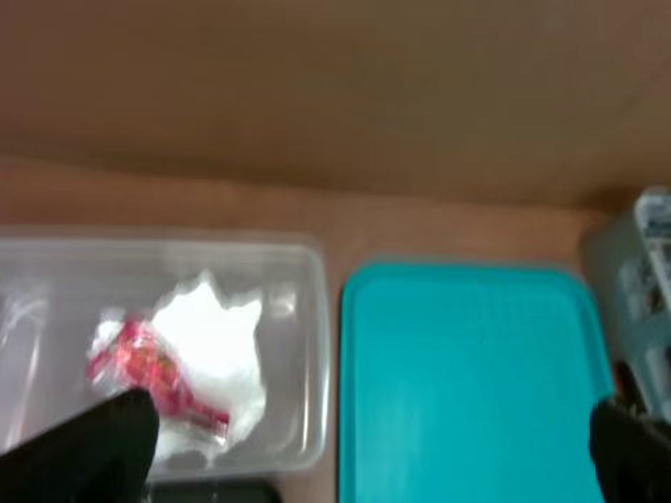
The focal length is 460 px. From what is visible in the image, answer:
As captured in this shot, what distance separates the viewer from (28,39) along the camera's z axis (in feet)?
1.289

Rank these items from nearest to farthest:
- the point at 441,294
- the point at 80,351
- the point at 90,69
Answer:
the point at 90,69 < the point at 80,351 < the point at 441,294

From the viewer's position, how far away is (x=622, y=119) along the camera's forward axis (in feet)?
1.444

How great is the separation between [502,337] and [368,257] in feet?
0.592

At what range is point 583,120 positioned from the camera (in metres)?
0.444

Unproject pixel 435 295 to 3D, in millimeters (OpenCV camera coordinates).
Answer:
(117, 51, 521)

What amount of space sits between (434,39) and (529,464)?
420mm

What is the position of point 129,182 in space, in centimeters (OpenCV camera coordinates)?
(-23.8, -8.1, 55.0)

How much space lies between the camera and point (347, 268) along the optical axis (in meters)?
0.530

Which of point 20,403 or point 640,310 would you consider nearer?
point 20,403

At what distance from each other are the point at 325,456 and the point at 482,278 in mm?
266

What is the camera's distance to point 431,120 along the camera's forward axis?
1.488ft

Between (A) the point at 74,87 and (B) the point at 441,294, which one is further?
(B) the point at 441,294

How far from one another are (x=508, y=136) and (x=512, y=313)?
0.205m

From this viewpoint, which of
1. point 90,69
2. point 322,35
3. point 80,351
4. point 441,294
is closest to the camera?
point 322,35

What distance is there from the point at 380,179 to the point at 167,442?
355mm

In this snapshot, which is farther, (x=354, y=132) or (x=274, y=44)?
(x=354, y=132)

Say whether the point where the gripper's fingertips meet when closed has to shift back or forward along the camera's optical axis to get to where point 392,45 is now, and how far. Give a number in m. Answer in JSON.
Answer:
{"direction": "forward", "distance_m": 0.277}

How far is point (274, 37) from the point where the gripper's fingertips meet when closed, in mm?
352

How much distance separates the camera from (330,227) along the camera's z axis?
1.807 feet

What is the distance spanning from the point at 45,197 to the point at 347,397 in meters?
0.400

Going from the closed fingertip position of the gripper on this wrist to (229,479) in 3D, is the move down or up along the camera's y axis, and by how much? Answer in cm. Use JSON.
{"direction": "down", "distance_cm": 17.4}

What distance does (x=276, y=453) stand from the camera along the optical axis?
43.4 centimetres

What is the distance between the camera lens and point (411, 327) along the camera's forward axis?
19.75 inches

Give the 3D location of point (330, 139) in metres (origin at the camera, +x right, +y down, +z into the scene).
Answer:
(-0.004, -0.120, 0.486)

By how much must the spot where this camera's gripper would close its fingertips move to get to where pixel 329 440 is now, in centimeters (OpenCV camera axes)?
(-1.3, 15.1, 35.0)

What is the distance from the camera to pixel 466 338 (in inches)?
19.80
